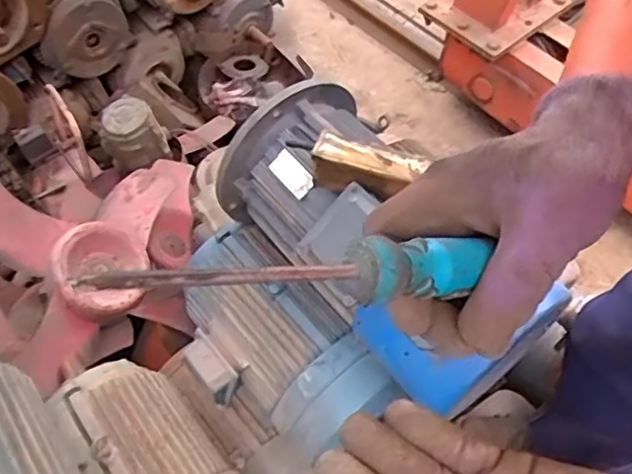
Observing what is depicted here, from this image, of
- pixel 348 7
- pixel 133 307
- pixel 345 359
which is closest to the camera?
pixel 345 359

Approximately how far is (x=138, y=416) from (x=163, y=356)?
1.078 feet

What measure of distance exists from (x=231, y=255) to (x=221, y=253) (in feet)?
0.057

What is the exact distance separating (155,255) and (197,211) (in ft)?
0.448

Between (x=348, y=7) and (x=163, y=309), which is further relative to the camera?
(x=348, y=7)

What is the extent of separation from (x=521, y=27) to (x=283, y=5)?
91.1cm

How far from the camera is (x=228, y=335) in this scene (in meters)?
1.003

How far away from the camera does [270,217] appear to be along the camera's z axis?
944 millimetres

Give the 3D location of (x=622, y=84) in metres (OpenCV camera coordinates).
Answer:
(0.144, -0.072, 0.292)

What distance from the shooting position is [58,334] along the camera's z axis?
1.105m

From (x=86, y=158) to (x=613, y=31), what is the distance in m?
1.575

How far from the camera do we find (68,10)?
1.657 m

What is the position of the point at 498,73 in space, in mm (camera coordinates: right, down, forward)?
(528, -475, 1779)

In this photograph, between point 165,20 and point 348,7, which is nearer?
point 165,20

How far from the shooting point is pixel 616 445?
802 millimetres

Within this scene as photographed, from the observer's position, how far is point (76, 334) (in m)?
1.119

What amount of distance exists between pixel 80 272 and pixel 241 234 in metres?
0.346

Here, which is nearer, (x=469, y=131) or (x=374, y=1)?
(x=469, y=131)

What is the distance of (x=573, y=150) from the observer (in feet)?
0.903

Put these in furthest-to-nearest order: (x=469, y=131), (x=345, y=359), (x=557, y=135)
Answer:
(x=469, y=131) > (x=345, y=359) > (x=557, y=135)

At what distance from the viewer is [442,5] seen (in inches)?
68.31

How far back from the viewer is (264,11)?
2113 mm

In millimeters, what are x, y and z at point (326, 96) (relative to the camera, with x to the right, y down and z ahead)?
(16, -226, 969)
